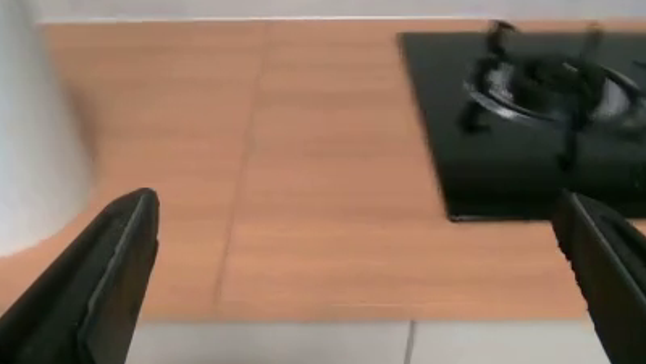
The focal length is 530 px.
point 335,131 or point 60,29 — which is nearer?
point 335,131

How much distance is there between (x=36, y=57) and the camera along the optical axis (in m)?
0.400

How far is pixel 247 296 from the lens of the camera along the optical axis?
395 millimetres

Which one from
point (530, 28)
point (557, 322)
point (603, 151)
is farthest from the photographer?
point (530, 28)

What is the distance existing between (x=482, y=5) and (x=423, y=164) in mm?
449

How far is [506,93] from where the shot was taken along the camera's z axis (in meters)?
0.628

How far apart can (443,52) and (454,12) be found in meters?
0.166

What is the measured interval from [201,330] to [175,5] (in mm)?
610

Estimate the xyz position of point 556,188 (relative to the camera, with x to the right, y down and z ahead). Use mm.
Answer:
(221, 7, 494)

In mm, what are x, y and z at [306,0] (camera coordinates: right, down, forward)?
(-28, -286, 847)

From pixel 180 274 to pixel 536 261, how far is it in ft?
0.955

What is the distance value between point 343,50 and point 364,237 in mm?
383

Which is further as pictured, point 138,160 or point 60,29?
point 60,29

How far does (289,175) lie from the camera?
517mm

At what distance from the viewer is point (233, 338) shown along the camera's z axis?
42.5 centimetres

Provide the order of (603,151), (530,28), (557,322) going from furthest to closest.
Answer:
(530,28), (603,151), (557,322)

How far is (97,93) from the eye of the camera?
653mm

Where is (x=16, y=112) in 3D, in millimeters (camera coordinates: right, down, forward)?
(-229, -52, 388)

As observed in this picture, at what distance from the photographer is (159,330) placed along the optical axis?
0.412 meters

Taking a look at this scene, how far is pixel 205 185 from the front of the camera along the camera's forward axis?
0.507m

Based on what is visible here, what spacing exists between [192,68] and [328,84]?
0.610 ft

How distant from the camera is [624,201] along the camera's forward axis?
18.89 inches

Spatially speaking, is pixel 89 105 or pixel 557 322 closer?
pixel 557 322
